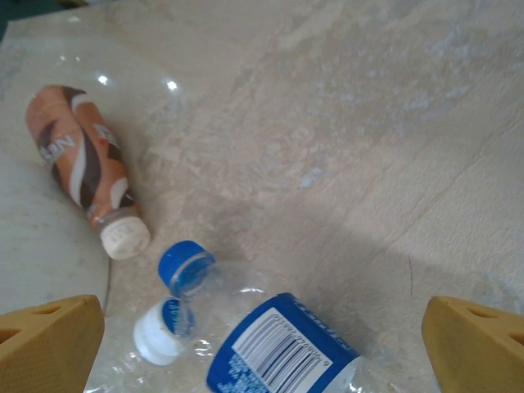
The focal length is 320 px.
<question>What does the arm have to do, in the gripper's frame, to bring its fingertips to the blue label at x=178, y=318 in mm? No need to be exact.</question>
<answer>left by 46, down by 69, forward by 58</answer>
<question>The bottle at x=77, y=145: nearer than 300 mm to the end effector's fingertips? (yes/no)</question>
<answer>yes</answer>
<question>How far should I advance the hand so its fingertips are level with the white cap at x=126, y=237 in mm? No need to be exact.</question>
<answer>122</answer>
